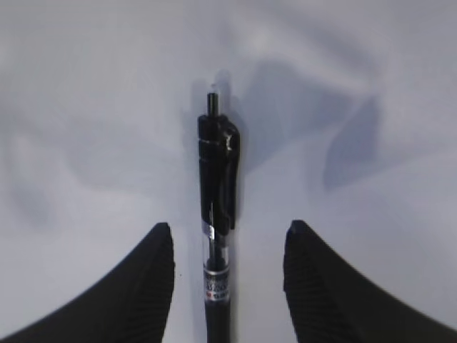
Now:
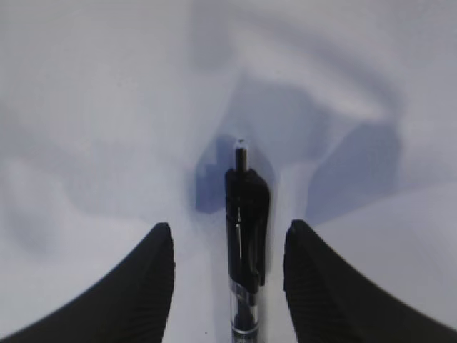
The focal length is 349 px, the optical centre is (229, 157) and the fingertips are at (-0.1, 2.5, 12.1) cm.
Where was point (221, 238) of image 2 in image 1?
[194, 184]
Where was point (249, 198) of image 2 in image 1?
[220, 141]
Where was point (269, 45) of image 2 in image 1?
out of view
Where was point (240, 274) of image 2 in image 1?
[212, 217]
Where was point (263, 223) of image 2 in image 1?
[233, 166]
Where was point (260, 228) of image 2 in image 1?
[231, 171]
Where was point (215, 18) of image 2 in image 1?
out of view
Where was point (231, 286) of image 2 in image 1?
[204, 228]
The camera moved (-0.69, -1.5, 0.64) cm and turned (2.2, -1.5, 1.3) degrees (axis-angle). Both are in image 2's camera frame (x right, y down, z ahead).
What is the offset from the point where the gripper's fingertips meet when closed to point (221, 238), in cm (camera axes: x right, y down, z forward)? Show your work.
Match in image 1: (194, 184)
Lens distortion: small
Corrected for the turn = (194, 184) rotated by (-2.2, 1.5, -1.3) degrees = (204, 198)
Shift in y = 198 - 238 = -40 px
Pixels from centre = 198 - 157 = 41 px
Depth = (focal length × move down - pixels from centre × move ahead) / shift = (349 × (-1.5) - 41 × 0.64) / (-40) = (-523.5 - 26.24) / (-40) = -549.74 / (-40) = 13.7 cm
Right of the camera = (x - centre x) × depth / focal length = (221 - 229) × 13.7 / 349 = -0.3 cm
Down from the camera = (y - centre y) × depth / focal length = (238 - 157) × 13.7 / 349 = 3.2 cm
From the fingertips = (right, down, depth) - fingertips = (-0.3, 3.2, 13.7) - (-0.1, 2.5, 12.1) = (-0.2, 0.7, 1.6) cm
Between the fingers? maybe
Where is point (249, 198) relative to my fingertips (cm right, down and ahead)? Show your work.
Match in image 1: (220, 141)
Lens distortion: small
Corrected for the turn = (220, 141) rotated by (-2.2, 1.5, -1.3) degrees = (229, 155)
Shift in y = 155 - 198 = -43 px
Pixels from centre = 155 - 157 = -2 px
Depth = (focal length × move down - pixels from centre × move ahead) / shift = (349 × (-1.5) - (-2) × 0.64) / (-43) = (-523.5 - (-1.28)) / (-43) = -522.22 / (-43) = 12.1 cm
Right of the camera = (x - centre x) × depth / focal length = (249 - 229) × 12.1 / 349 = 0.7 cm
Down from the camera = (y - centre y) × depth / focal length = (198 - 157) × 12.1 / 349 = 1.4 cm
From the fingertips = (right, down, depth) - fingertips = (0.7, 1.4, 12.1) - (-0.1, 2.5, 12.1) = (0.8, -1.1, 0.0) cm
Between the fingers? maybe
